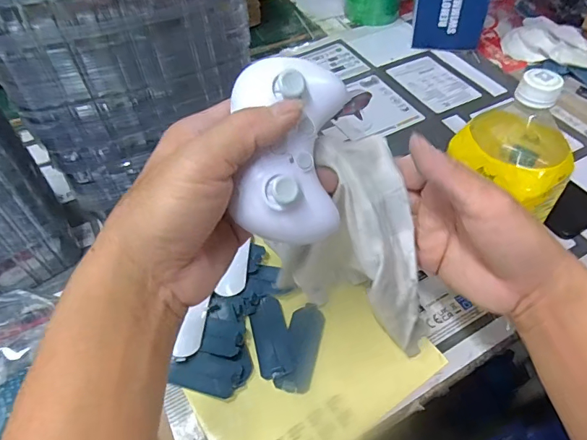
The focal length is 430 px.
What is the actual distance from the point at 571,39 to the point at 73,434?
834mm

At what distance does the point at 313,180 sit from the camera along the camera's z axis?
255 millimetres

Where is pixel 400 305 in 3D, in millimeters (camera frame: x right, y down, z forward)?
(86, 68, 336)

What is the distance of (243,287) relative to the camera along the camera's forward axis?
44.5 centimetres

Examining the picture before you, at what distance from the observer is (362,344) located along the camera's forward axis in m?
0.398

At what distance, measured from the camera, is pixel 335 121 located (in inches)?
23.88

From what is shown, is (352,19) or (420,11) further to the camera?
(352,19)

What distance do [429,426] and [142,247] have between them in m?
0.966

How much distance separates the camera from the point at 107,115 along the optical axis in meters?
0.375

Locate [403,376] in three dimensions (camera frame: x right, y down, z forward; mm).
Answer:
(100, 141, 379)

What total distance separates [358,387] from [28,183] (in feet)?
1.157

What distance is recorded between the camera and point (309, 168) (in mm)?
251

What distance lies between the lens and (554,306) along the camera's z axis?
267 millimetres

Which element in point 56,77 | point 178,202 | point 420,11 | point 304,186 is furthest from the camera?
point 420,11

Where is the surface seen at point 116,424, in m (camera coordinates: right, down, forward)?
(-0.082, 0.095, 0.202)

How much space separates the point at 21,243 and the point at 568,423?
18.77 inches

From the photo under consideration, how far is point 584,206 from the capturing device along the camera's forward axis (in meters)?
0.490

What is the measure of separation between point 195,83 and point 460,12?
49.6 centimetres

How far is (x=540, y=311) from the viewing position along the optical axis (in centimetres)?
27.3

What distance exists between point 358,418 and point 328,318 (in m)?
0.093

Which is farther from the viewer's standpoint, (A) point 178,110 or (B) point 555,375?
(A) point 178,110

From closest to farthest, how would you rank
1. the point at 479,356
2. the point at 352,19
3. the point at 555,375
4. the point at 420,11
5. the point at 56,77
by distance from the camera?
the point at 555,375, the point at 56,77, the point at 479,356, the point at 420,11, the point at 352,19

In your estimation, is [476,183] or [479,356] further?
[479,356]
